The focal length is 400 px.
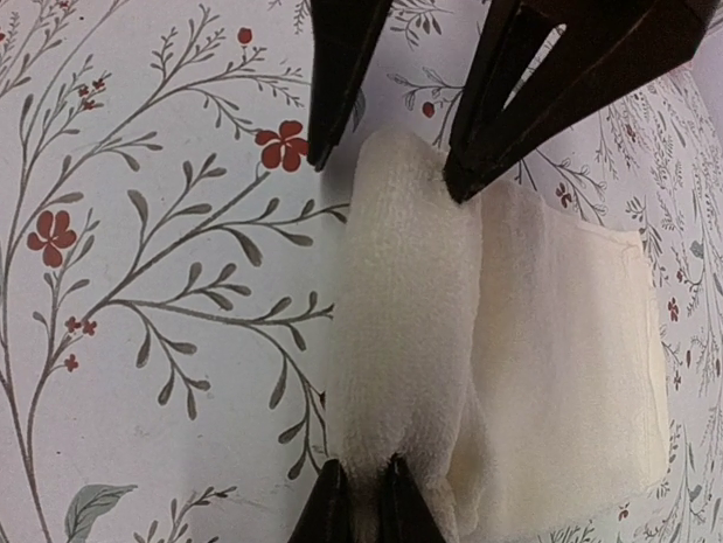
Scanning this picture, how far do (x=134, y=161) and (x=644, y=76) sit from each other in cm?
13.5

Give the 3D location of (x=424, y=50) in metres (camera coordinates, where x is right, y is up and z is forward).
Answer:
(0.029, 0.100, 0.160)

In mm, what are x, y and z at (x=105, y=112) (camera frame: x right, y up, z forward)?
(-81, 50, 102)

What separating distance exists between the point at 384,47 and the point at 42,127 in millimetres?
135

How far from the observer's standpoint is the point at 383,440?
0.288 feet

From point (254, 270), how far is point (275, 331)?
0.72 inches

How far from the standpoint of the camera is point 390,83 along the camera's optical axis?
147 millimetres

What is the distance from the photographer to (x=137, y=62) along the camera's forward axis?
0.109 meters

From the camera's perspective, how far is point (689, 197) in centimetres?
25.8

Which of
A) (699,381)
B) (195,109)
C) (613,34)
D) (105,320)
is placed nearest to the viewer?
(613,34)

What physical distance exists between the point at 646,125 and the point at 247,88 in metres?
0.303

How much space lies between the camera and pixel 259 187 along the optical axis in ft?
0.383

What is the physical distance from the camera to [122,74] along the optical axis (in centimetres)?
10.6

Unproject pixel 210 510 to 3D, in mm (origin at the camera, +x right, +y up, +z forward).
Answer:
(-41, -66, 90)

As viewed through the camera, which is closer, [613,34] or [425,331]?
[613,34]

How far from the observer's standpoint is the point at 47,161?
0.091 m

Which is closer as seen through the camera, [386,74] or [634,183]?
[386,74]

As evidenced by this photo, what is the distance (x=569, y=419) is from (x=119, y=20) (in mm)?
234

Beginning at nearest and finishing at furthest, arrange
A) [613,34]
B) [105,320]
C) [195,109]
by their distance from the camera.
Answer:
[613,34] → [105,320] → [195,109]

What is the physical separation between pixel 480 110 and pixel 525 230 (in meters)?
0.062

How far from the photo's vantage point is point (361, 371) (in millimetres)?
92

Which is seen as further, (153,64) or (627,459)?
(627,459)

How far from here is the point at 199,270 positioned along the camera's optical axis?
104 millimetres
